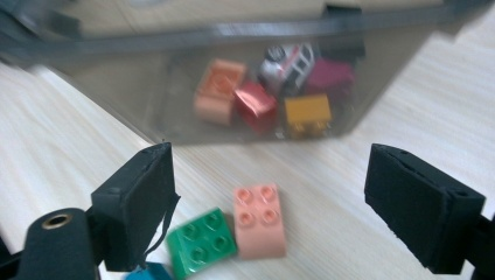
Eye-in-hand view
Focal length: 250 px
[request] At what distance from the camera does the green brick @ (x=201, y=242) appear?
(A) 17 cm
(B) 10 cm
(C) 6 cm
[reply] (A)
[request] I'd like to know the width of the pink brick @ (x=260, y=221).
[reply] 3 cm
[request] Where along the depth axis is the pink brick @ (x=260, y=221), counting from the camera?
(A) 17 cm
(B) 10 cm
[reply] (A)
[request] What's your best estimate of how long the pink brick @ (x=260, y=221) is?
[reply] 5 cm
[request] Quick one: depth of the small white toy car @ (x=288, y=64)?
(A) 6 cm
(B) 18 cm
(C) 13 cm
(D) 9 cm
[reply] (C)
